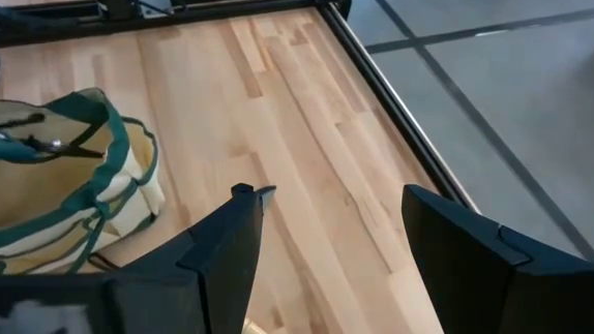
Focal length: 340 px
### You're trying to reach the bag seen at 80,218. Move left or right?
Left, judging by the image.

### End effector frame, image vertical: up or down toward the bag seen at 80,218?
The answer is down.

### How far ahead of the fingertips, in the direction they point, is the bag seen at 80,218, in millimeters?
Around 137 mm forward.

